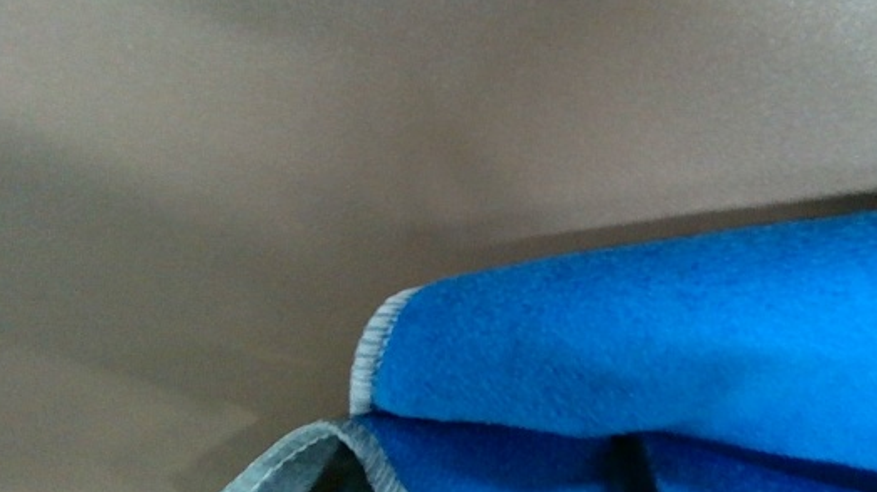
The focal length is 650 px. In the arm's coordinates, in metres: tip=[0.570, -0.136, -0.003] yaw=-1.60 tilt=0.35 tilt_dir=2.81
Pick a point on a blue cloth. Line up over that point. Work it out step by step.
Blue cloth: pixel (852, 375)
Where the gripper would land: (491, 462)
Offset right in the picture ≈ 0.074 m
Offset up in the picture ≈ 0.046 m
Picture right, in the arm's axes = (cos(yaw), sin(yaw)) = (cos(-1.60), sin(-1.60)) = (-0.029, -1.000)
Picture up, in the arm's axes = (-sin(yaw), cos(yaw)) = (1.000, -0.029)
Move = offset right × picture right + offset up × picture up = 0.074 × (-0.029, -1.000) + 0.046 × (1.000, -0.029) = (0.044, -0.075) m
Target = tip + move = (0.570, -0.136) + (0.044, -0.075) = (0.614, -0.211) m
Length of the move = √(0.044² + (-0.075)²) = 0.087 m
Lined up to begin with (within 0.02 m)? 0.087 ≥ 0.02, so no
